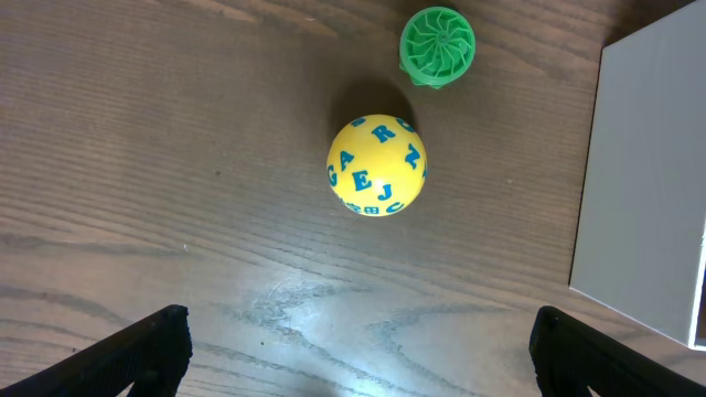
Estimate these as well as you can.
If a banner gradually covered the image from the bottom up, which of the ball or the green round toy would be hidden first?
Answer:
the ball
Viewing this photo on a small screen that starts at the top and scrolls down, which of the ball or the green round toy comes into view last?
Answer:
the ball
